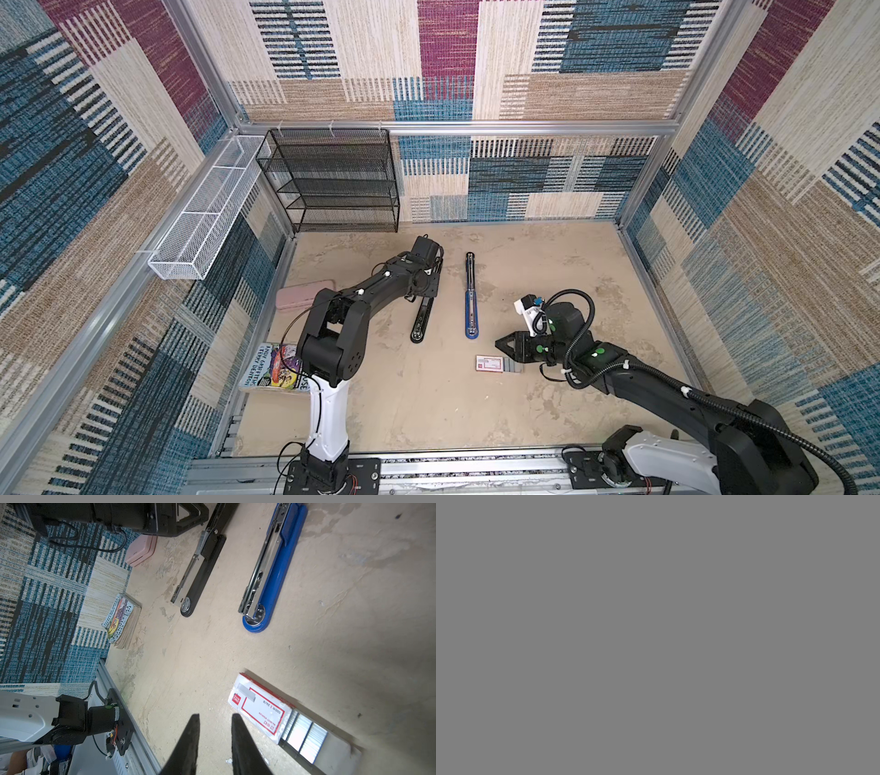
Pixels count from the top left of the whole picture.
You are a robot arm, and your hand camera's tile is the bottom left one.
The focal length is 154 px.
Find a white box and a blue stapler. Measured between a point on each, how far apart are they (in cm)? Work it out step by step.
White box: at (259, 709), depth ~ 17.0 cm
Blue stapler: at (271, 569), depth ~ 18.0 cm
Difference in the image plane ~ 15.2 cm
Depth difference = 18.0 - 17.0 = 1.0 cm
Total distance = sqrt(difference in the image plane**2 + depth difference**2) = sqrt(15.2**2 + 1.0**2) = 15.2 cm
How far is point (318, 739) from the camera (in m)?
0.139
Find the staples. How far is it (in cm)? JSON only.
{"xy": [304, 735], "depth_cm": 14.5}
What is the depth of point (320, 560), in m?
0.167
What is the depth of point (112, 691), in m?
0.471
